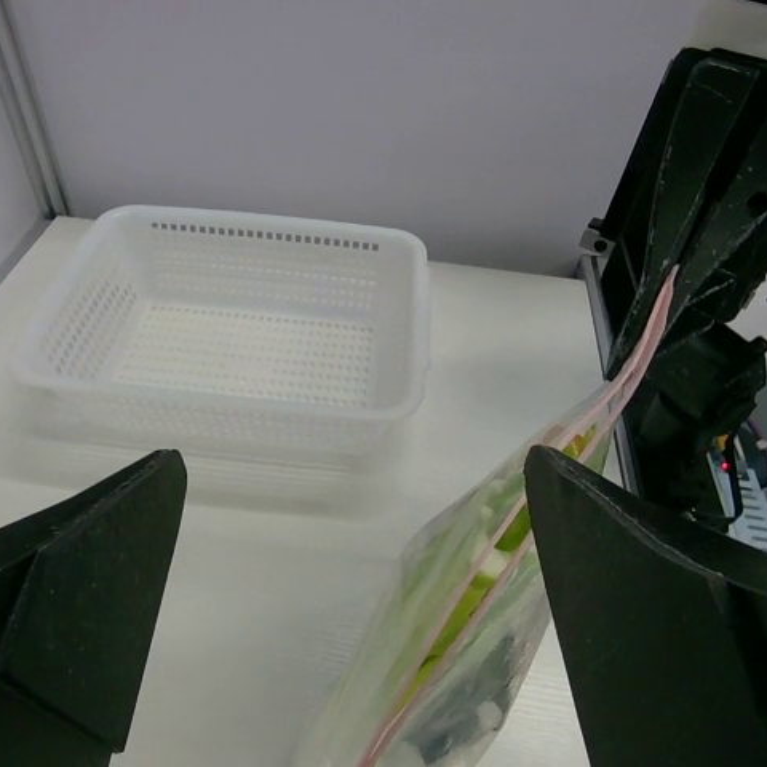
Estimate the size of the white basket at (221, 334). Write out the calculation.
Physical span: about 35.0 cm
Edges: (37, 315), (427, 352)
Span in the image = sqrt((427 - 37)^2 + (352 - 315)^2) = 392 px
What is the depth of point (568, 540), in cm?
12.0
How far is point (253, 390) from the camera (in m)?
0.640
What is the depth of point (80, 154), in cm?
82.2
